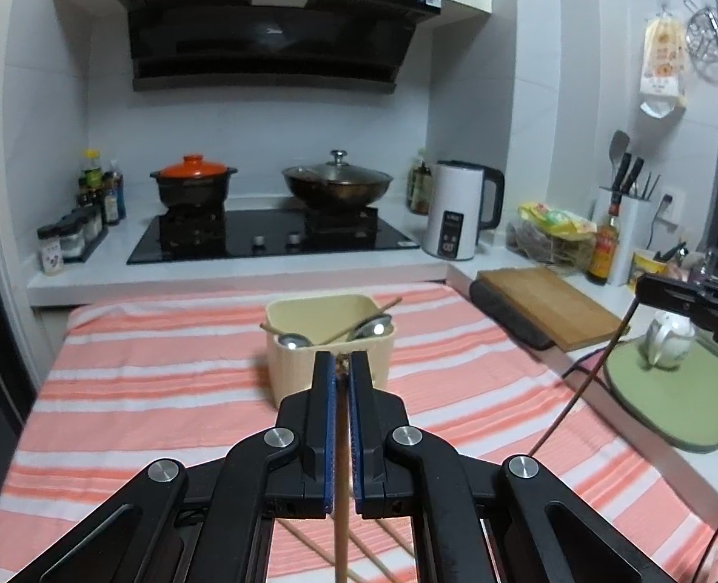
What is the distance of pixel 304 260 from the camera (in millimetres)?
865

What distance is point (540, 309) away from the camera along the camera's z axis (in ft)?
2.22

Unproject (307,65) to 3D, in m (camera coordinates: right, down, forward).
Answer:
(-0.158, -0.719, 1.029)

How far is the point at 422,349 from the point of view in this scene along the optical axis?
67.0 centimetres

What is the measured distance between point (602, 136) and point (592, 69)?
20.0 cm

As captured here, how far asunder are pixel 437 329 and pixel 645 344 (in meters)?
0.42

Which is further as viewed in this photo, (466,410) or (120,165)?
(120,165)

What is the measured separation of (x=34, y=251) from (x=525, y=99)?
4.466 feet

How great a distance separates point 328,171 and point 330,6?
0.50m

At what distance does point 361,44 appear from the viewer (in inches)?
38.88

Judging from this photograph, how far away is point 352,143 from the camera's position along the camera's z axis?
1.30 meters

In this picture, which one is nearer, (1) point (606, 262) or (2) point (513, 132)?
(1) point (606, 262)

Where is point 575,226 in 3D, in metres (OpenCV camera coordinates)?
(0.565, -0.158, 0.849)

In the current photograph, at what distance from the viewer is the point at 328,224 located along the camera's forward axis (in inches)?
41.44

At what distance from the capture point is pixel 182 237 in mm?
902

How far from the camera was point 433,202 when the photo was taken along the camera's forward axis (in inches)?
36.12

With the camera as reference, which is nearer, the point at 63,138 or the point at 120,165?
the point at 63,138

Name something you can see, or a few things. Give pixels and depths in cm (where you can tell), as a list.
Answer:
- cream holder [323,312]: 57.3 cm
- chopstick [341,563]
- striped worktop [147,388]: 49.7 cm
